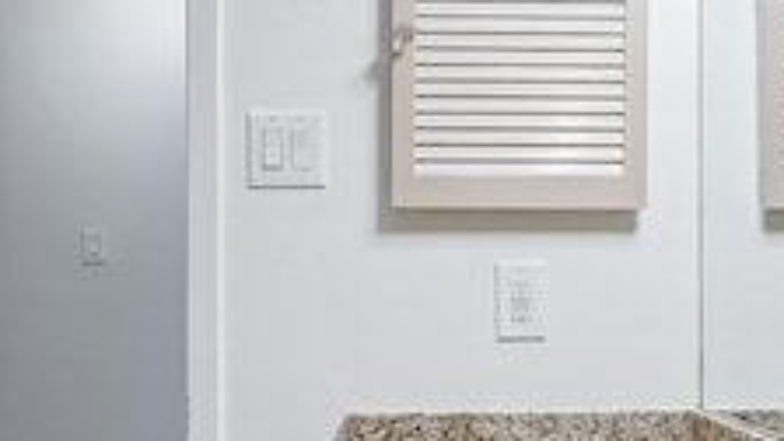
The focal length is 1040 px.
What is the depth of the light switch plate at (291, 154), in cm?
150.6
